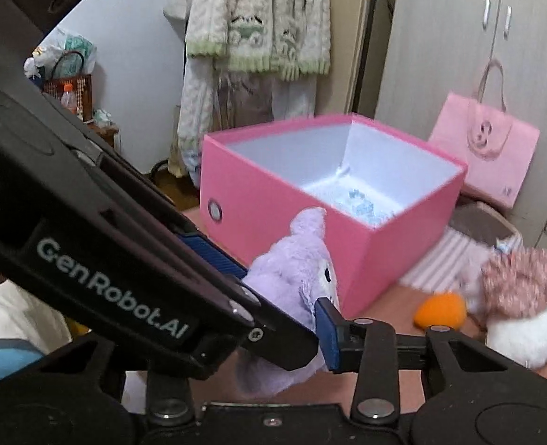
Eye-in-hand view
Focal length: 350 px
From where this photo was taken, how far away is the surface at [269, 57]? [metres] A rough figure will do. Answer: In camera coordinates, the surface at [269, 57] has a depth of 1.12 m.
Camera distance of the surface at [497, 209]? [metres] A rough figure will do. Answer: The depth of the surface at [497, 209] is 0.91 m.
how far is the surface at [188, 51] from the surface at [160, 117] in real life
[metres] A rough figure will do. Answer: The estimated distance from the surface at [188, 51] to the surface at [160, 117] is 0.75 m.
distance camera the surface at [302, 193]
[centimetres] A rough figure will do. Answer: The surface at [302, 193] sits 27 cm from the camera.
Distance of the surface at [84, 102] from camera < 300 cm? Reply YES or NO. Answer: YES
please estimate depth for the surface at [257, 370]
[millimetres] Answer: The camera is separated from the surface at [257, 370] by 133 mm.
